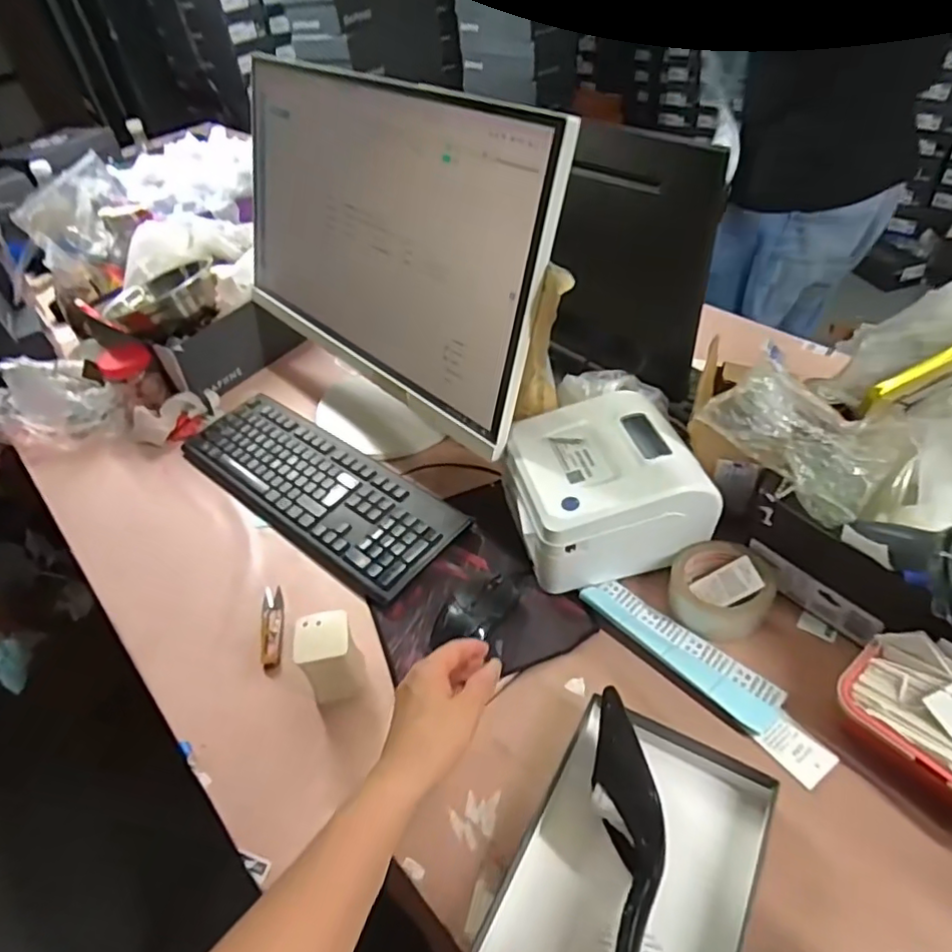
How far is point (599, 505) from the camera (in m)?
0.626
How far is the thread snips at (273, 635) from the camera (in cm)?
68.0
